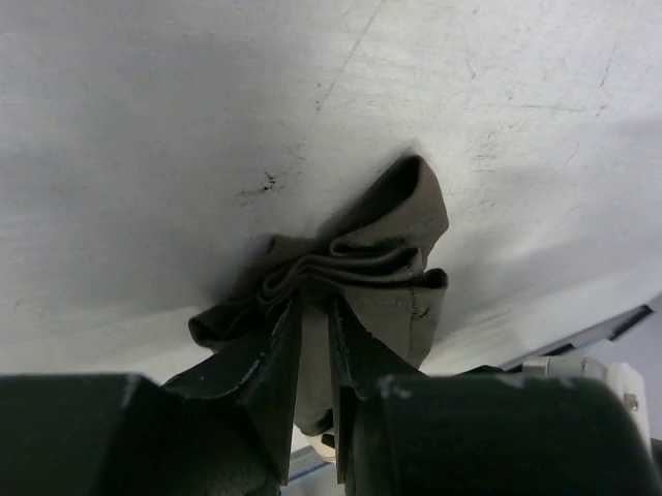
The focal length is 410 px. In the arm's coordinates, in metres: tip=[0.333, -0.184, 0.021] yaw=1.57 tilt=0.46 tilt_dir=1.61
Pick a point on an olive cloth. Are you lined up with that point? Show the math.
Olive cloth: at (370, 262)
Where the gripper would land: (315, 299)
Offset right in the picture ≈ 0.021 m
Offset up in the picture ≈ 0.013 m
Picture right, in the arm's axes = (cos(yaw), sin(yaw)) = (cos(1.57), sin(1.57)) = (0.001, 1.000)
Picture up, in the arm's axes = (-sin(yaw), cos(yaw)) = (-1.000, 0.001)
Move = offset right × picture right + offset up × picture up = 0.021 × (0.001, 1.000) + 0.013 × (-1.000, 0.001) = (-0.013, 0.021) m
New position = tip + move = (0.333, -0.184) + (-0.013, 0.021) = (0.320, -0.163) m
Length of the move = √((-0.013)² + 0.021²) = 0.025 m
Lined up (within 0.02 m)? 0.025 ≥ 0.02, so no
